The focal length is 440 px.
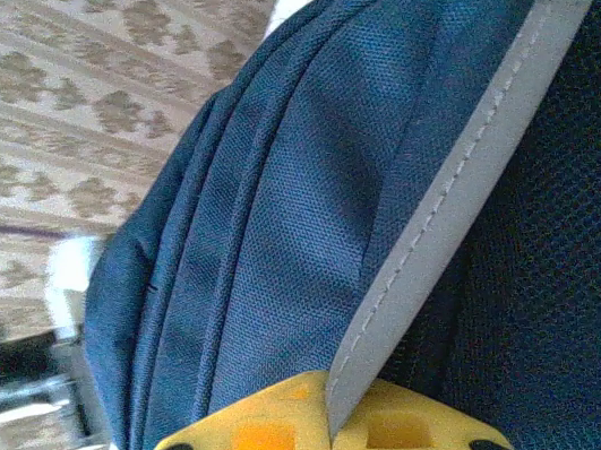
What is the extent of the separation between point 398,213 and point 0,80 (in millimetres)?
682

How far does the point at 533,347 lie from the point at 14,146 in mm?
717

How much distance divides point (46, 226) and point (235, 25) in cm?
44.3

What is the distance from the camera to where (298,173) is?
116 mm

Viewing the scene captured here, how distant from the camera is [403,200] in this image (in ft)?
0.295

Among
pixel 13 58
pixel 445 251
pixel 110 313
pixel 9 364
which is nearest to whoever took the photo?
pixel 445 251

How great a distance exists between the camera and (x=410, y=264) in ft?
0.228

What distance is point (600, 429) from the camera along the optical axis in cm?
7.8

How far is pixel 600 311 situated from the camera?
0.079 meters

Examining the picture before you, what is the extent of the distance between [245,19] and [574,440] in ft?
2.604

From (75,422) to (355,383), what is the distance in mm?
265

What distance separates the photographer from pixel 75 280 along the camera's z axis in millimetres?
305

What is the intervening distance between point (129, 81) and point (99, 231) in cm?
24.4

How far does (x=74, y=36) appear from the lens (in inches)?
24.60

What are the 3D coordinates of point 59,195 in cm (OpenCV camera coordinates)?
(-36.5, -4.6, 68.5)

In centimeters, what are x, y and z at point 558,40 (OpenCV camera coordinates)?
(4.2, -3.0, 6.9)

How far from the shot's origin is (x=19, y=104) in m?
0.618

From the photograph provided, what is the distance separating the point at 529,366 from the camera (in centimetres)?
8.2

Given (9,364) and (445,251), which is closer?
(445,251)

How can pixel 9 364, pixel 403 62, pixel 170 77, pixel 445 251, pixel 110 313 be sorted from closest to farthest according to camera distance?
pixel 445 251 → pixel 403 62 → pixel 110 313 → pixel 9 364 → pixel 170 77

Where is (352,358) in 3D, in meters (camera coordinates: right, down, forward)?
(0.008, 0.022, 0.071)

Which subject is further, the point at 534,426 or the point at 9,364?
the point at 9,364

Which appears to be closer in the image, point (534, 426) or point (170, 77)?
point (534, 426)
